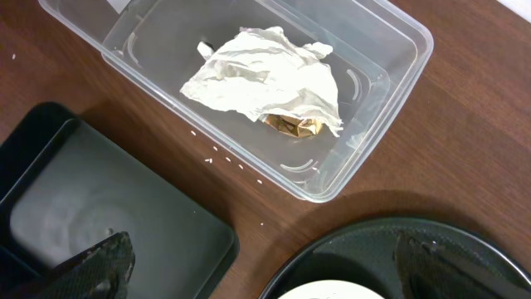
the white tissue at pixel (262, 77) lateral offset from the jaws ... Left by 0.4 cm
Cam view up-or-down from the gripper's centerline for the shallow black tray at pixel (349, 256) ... Down
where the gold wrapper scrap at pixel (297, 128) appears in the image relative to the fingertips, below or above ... Above
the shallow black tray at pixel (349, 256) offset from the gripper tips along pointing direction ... 15.5 cm
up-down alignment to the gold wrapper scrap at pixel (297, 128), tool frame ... Down by 3.8 cm
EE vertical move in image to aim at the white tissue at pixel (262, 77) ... Up
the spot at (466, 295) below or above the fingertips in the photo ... Below
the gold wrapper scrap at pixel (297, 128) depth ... 29.9 cm
